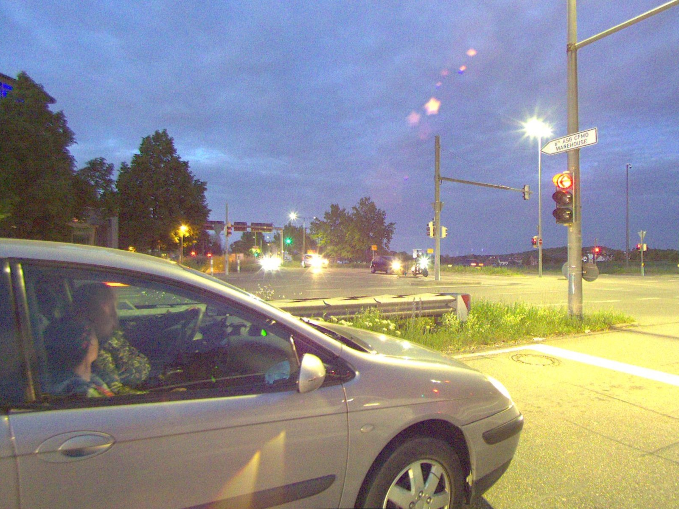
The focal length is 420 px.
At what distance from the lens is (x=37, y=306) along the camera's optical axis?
7.25ft

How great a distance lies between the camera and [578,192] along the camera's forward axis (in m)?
9.30

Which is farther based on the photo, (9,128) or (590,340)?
(9,128)

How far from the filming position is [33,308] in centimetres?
220

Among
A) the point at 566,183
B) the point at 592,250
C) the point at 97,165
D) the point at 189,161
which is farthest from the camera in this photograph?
the point at 592,250

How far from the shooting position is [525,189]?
91.1 feet

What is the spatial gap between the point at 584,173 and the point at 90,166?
108 feet

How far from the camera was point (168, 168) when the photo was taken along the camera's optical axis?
4124 cm

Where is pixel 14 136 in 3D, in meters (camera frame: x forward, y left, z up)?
(25.91, 19.04, 6.67)

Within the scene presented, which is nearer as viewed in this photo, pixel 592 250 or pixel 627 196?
pixel 627 196

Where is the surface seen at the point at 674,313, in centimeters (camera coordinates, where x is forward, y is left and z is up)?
(1111, -940, -158)

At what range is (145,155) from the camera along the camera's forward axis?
133ft

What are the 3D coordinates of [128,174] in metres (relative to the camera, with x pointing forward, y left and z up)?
(40.01, 19.40, 7.08)

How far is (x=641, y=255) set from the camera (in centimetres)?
3666

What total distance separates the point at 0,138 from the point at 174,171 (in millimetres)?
13925

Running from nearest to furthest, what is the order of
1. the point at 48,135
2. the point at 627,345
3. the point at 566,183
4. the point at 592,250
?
the point at 627,345
the point at 566,183
the point at 48,135
the point at 592,250

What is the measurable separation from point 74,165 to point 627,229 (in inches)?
2173

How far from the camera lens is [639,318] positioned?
1019cm

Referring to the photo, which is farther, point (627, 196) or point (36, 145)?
point (627, 196)

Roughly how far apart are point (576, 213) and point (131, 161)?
40.8 meters

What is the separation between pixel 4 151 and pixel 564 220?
34428 mm

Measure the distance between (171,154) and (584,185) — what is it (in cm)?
4041

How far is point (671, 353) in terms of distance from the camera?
21.0ft
